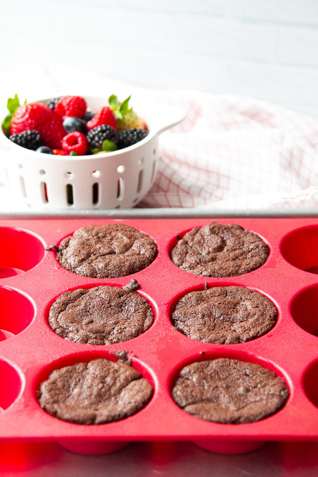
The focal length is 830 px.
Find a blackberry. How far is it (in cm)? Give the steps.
Pixel: (27, 139)
Edges: (8, 137), (40, 140)
Apparent size = √((40 − 8)² + (140 − 137)²) = 32 px
Real size ≈ 2.4 cm
Distance = focal length × real size ÷ apparent size = 830 × 2.4 ÷ 32 = 62.2 cm
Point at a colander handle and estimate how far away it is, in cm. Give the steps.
Pixel: (167, 117)
Edges: (154, 125), (182, 109)
Apparent size = √((182 − 154)² + (125 − 109)²) = 32 px
Real size ≈ 2.6 cm
Distance = focal length × real size ÷ apparent size = 830 × 2.6 ÷ 32 = 67.4 cm
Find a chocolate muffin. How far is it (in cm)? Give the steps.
Pixel: (229, 391)
Edges: (173, 389), (289, 394)
Apparent size = √((289 − 173)² + (394 − 389)²) = 116 px
Real size ≈ 6.7 cm
Distance = focal length × real size ÷ apparent size = 830 × 6.7 ÷ 116 = 47.9 cm
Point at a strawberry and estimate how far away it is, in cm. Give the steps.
Pixel: (37, 122)
Edges: (8, 107), (64, 135)
Apparent size = √((64 − 8)² + (135 − 107)²) = 63 px
Real size ≈ 4.8 cm
Distance = focal length × real size ÷ apparent size = 830 × 4.8 ÷ 63 = 63.2 cm
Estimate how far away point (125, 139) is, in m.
0.64
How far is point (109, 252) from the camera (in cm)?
57.2
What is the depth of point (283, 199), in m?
0.66
